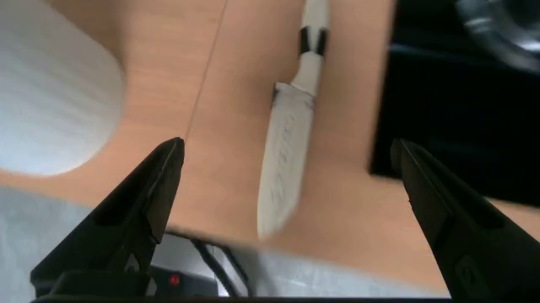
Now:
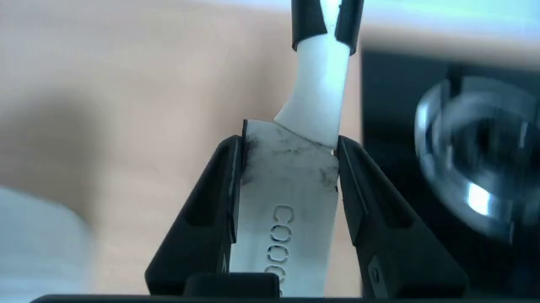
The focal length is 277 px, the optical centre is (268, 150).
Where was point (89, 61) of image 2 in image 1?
out of view
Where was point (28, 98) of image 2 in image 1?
out of view
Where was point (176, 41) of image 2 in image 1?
out of view
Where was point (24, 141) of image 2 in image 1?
out of view
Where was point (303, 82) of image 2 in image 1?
moved
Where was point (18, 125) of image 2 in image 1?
out of view
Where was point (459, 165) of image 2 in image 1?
[510, 6]
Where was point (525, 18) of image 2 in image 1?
out of view
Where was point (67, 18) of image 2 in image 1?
out of view
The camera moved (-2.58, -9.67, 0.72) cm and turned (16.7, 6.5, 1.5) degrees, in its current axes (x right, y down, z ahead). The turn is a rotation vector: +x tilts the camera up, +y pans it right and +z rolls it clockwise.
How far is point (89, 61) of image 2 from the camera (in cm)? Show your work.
Match in image 1: out of view, so can't triangulate
Estimated depth ≈ 47.1 cm
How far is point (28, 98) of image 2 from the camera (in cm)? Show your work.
Match in image 1: out of view, so can't triangulate
Estimated depth ≈ 43.1 cm
